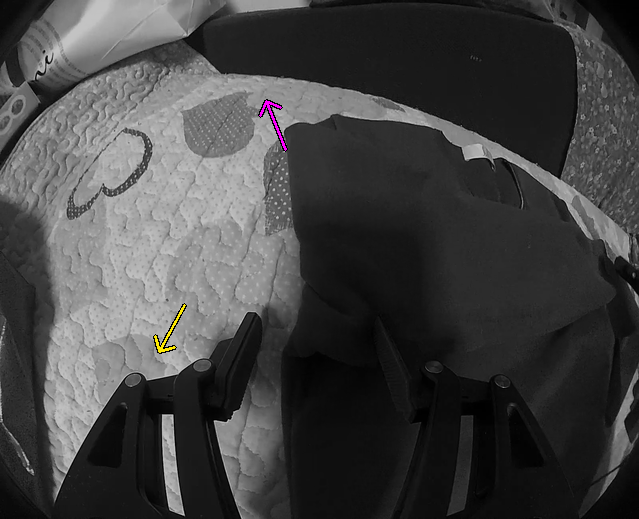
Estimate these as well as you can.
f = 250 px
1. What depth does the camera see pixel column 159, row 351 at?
118 millimetres
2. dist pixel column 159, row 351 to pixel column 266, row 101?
246 millimetres
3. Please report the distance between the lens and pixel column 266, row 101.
216 millimetres
